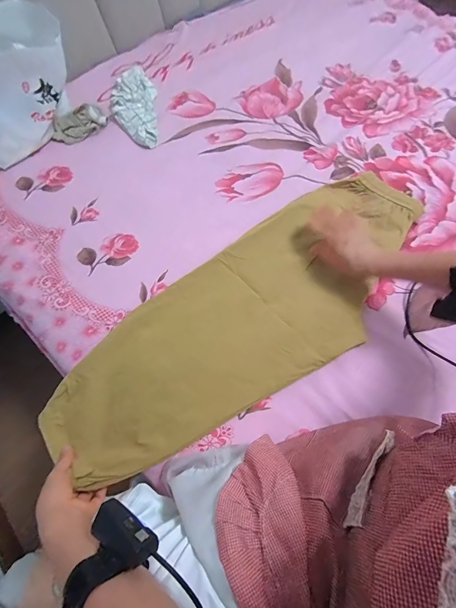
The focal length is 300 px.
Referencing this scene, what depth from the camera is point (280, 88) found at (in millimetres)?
915

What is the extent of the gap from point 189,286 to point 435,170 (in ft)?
2.301

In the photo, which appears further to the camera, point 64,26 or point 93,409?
point 64,26

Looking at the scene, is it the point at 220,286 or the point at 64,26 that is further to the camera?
the point at 64,26

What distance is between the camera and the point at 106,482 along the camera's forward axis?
18.29 inches

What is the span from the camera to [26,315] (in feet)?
1.952

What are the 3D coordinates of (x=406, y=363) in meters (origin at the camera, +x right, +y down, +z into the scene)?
(0.321, 0.108, 0.535)

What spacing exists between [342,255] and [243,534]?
0.459m

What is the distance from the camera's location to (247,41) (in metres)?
1.012

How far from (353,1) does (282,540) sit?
1.703m

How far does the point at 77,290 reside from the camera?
602 mm

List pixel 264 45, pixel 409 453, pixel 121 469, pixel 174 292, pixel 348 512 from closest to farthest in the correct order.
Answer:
pixel 409 453 → pixel 348 512 → pixel 121 469 → pixel 174 292 → pixel 264 45

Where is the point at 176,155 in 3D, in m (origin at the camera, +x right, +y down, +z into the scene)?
(-0.135, -0.388, 0.779)

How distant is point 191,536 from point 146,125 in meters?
0.909

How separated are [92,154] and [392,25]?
1.204 metres

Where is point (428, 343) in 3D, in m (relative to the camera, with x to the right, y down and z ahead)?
(0.375, 0.074, 0.557)

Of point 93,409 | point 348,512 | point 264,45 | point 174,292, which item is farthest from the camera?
point 264,45

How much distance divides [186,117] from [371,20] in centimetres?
89.3

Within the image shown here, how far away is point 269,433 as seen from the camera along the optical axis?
498mm

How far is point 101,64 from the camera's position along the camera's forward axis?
90.6cm

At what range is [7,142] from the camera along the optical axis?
706 millimetres

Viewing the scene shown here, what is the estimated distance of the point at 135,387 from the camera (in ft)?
1.721

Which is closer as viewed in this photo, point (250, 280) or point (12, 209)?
point (250, 280)
